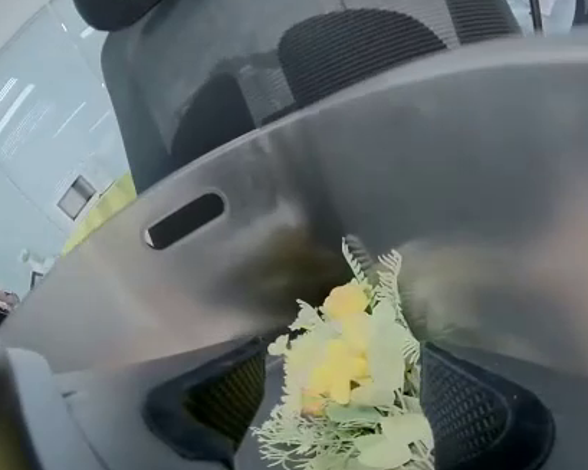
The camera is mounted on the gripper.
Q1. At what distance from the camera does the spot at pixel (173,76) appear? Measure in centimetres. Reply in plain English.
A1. The range from the camera to the spot at pixel (173,76) is 151.5 centimetres.

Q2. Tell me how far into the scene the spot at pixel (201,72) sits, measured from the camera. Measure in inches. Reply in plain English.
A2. In this image, the depth of the spot at pixel (201,72) is roughly 62.6 inches.

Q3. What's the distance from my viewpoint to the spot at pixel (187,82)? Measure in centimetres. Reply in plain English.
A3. Relative to the camera, the spot at pixel (187,82) sits at a depth of 158.0 centimetres.

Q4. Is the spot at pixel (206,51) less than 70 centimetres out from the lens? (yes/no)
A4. no

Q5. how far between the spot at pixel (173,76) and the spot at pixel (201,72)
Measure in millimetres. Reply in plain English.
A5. The distance separating the spot at pixel (173,76) and the spot at pixel (201,72) is roughly 240 millimetres.

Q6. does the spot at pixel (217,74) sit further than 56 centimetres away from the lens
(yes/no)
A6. yes

